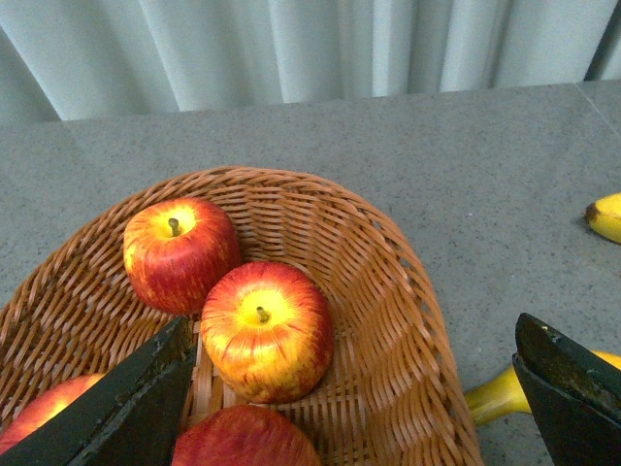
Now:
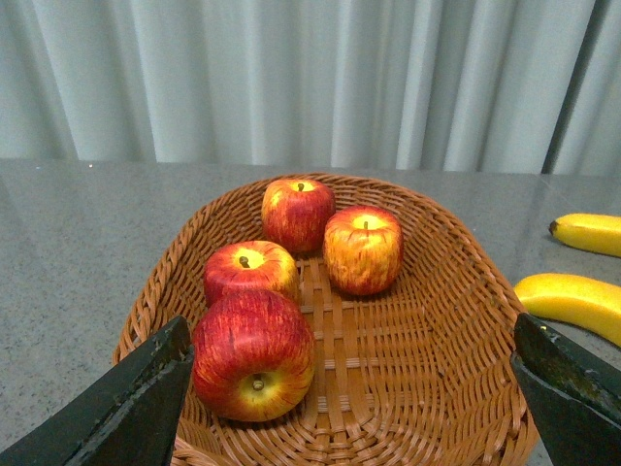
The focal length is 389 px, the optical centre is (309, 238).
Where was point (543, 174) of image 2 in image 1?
[587, 82]
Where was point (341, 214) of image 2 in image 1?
[223, 287]
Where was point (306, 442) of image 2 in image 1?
out of view
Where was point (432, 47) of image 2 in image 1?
out of view
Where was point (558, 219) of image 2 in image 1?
[599, 203]
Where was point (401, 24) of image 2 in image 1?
out of view
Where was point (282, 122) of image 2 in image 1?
[208, 50]
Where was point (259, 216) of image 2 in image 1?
hidden
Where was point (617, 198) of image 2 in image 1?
out of view
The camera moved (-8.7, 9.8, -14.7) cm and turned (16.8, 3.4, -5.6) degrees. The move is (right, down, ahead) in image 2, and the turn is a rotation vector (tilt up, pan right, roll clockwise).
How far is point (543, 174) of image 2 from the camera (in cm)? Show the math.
Same point in image 1: (587, 82)
Lens distortion: small
Without the rotation = (587, 82) rotated by (-16.8, -3.4, 5.6) degrees = (546, 230)
Disparity in y = 230 - 174 = 56 px
Pixels from centre = 230 - 238 = -8 px
Depth = (focal length × move down - pixels from centre × move ahead) / disparity = (389 × 9.8 - (-8) × (-14.7)) / 56 = (3812.2 - 117.6) / 56 = 3694.6 / 56 = 66.0 cm
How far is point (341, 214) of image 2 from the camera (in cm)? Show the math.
Same point in image 1: (223, 287)
Lens distortion: small
Without the rotation = (223, 287) rotated by (-16.8, -3.4, 5.6) degrees = (179, 402)
Disparity in y = 402 - 214 = 188 px
Pixels from centre = 402 - 238 = 164 px
Depth = (focal length × move down - pixels from centre × move ahead) / disparity = (389 × 9.8 - 164 × (-14.7)) / 188 = (3812.2 - (-2410.8)) / 188 = 6223 / 188 = 33.1 cm
